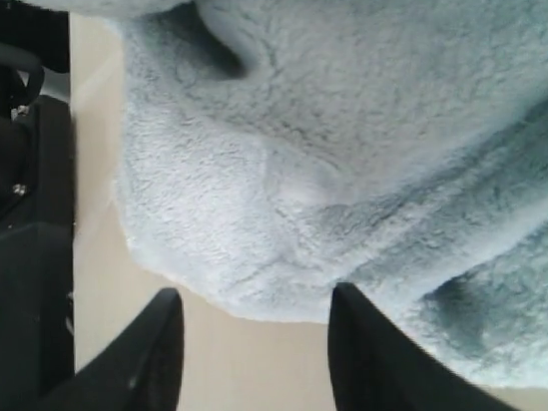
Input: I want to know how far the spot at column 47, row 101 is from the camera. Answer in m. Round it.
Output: 0.39
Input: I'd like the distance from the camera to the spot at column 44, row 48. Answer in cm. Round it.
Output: 148
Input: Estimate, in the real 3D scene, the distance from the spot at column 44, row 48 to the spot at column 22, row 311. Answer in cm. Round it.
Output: 135
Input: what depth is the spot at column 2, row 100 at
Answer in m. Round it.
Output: 1.41
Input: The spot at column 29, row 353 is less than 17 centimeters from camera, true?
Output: No.
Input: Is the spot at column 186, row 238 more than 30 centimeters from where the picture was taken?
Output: No.
